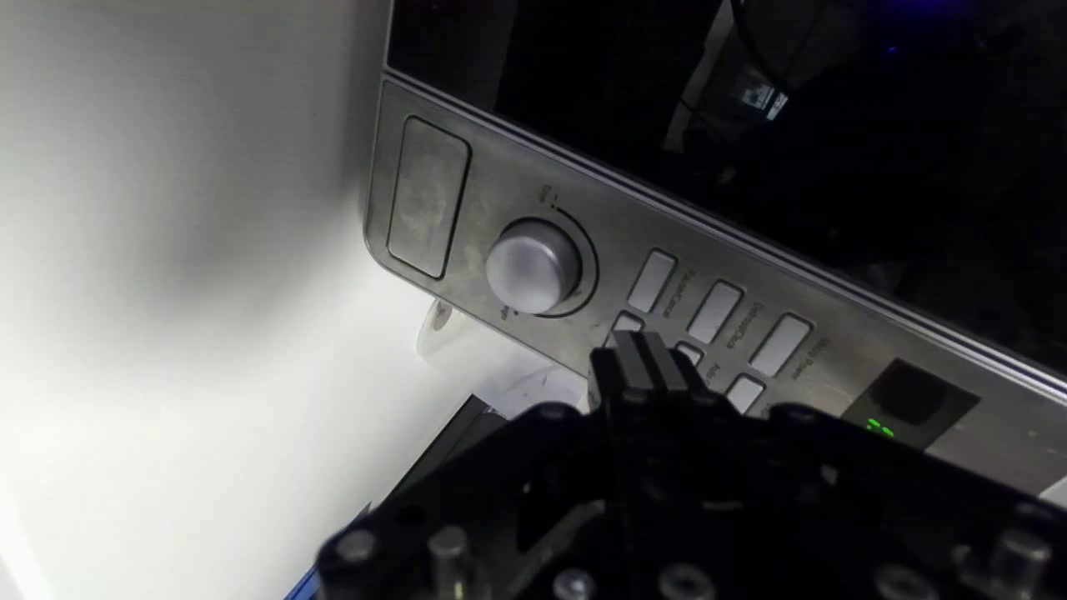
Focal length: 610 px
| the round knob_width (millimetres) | 30 |
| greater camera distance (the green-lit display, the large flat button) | large flat button |
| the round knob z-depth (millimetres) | 207 |
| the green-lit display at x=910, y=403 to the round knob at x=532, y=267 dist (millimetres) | 121 |
